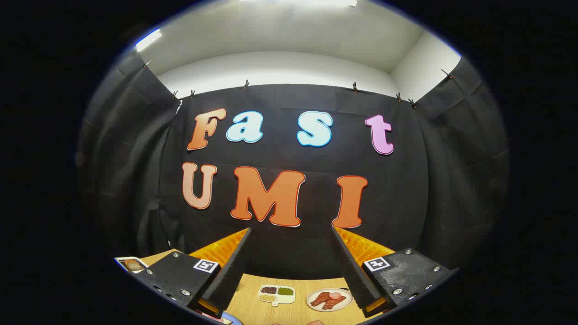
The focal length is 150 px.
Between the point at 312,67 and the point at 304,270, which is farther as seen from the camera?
the point at 312,67

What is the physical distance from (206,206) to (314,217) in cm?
60.5

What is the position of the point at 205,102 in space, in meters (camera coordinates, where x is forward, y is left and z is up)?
(0.996, 0.682, 0.565)

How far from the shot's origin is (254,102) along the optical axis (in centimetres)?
90.9

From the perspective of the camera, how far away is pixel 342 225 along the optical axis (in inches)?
24.85

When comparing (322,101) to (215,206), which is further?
(322,101)

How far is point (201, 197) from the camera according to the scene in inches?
29.93

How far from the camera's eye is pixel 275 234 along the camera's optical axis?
0.652m

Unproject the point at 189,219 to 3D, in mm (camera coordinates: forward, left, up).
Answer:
(754, 656, -414)

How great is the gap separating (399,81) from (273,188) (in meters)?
3.419

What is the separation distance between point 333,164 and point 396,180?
0.401 meters

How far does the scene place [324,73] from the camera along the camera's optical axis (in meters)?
1.974

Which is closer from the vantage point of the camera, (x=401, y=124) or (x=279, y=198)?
(x=279, y=198)

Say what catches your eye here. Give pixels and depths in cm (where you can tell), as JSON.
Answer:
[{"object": "light wooden table", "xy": [252, 308]}, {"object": "small white divided tray", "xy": [276, 294]}, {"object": "black cloth booth wall", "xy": [289, 253], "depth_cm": 61.7}]

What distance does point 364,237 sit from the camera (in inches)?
23.81

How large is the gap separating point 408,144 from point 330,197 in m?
0.686

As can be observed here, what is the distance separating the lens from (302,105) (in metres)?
0.864

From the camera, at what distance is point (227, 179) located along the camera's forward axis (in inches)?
29.75
